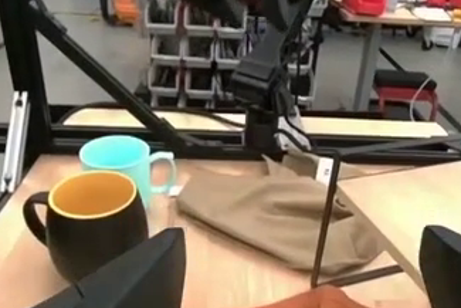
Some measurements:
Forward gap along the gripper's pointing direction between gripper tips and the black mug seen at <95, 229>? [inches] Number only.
11.6
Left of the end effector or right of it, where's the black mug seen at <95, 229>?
left
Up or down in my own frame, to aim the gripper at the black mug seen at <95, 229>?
down
